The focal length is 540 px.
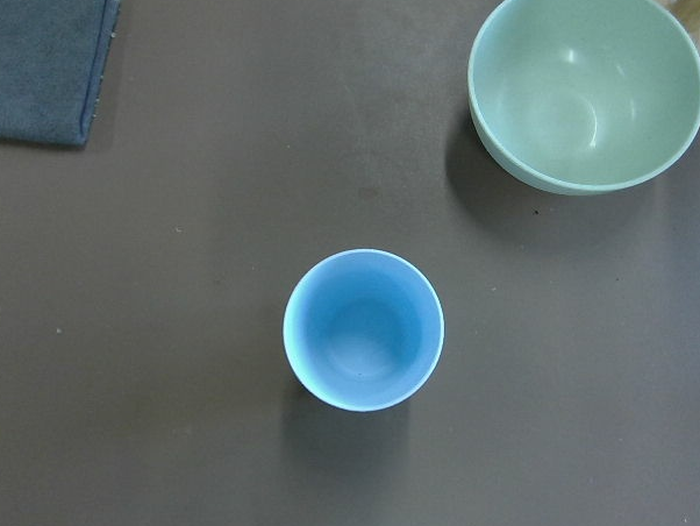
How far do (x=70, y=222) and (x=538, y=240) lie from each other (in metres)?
0.310

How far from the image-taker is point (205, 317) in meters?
0.346

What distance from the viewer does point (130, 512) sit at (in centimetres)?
32.4

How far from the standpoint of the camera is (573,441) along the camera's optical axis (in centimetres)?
32.3

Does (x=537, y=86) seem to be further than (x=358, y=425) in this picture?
Yes

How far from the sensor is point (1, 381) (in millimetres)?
342

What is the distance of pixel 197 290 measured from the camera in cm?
34.9

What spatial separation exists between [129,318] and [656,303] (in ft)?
1.099

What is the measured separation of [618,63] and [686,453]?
0.245 m

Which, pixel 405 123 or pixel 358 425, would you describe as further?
pixel 405 123

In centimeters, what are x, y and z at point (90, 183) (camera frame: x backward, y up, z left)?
(-36.6, 5.4, 17.6)

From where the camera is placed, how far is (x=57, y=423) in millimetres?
336

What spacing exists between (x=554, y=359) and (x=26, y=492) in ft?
1.094

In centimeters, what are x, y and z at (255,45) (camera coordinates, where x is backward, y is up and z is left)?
(-38.2, 15.4, 6.7)

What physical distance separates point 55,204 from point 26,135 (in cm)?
5.1

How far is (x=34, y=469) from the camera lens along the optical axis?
331 millimetres

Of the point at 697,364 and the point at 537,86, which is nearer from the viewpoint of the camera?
the point at 697,364

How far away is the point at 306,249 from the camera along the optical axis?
35.2cm

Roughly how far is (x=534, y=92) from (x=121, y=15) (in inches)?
11.76

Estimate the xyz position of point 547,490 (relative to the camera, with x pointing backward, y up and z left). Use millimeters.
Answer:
(-318, -135, -117)

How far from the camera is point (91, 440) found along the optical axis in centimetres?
33.3
